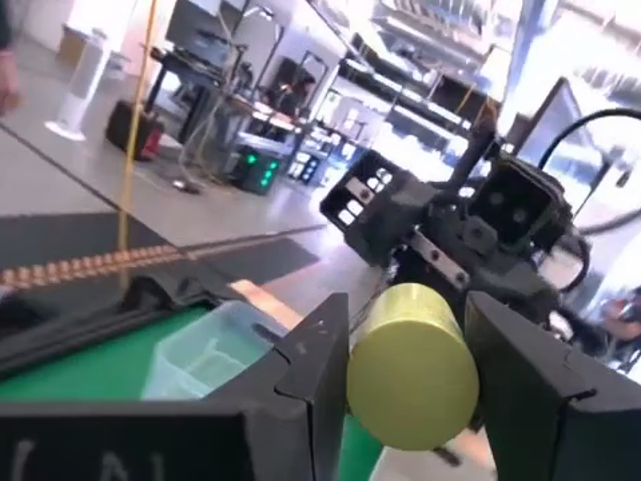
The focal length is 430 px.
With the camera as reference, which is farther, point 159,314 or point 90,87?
point 90,87

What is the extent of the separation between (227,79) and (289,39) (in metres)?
1.006

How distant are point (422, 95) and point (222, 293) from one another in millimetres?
4668

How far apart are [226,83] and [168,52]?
0.556m

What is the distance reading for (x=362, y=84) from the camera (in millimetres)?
5043

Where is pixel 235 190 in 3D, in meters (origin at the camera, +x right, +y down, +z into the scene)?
(-0.883, -0.529, 4.699)

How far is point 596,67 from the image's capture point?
3390 millimetres

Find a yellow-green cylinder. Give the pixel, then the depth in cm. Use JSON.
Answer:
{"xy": [409, 364], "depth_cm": 9.0}

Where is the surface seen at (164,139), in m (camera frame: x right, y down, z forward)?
(-1.508, -0.987, 4.400)

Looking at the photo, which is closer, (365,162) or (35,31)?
(365,162)

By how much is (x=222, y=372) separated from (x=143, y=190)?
10.437ft

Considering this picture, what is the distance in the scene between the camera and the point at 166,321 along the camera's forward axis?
2.087ft

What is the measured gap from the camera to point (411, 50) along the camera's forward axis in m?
4.867

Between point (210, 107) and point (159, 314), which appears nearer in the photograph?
point (159, 314)

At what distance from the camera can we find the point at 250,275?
2963mm

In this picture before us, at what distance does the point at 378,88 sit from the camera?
5013 millimetres

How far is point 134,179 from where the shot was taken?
3.592m

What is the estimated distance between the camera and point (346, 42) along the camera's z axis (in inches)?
199.83
